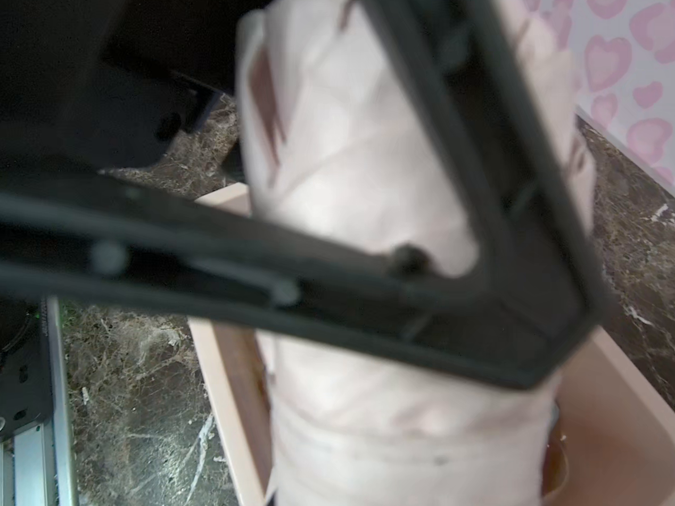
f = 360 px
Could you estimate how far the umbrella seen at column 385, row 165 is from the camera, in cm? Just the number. 4.6
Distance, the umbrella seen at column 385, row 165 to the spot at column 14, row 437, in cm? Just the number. 43.7
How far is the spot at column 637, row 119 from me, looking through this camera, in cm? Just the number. 46.1
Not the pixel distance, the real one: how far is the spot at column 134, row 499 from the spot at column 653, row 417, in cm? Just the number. 37.9
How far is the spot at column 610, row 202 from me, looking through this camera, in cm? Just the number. 42.3
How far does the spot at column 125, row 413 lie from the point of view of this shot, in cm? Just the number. 34.3
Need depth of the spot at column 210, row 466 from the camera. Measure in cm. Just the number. 31.5
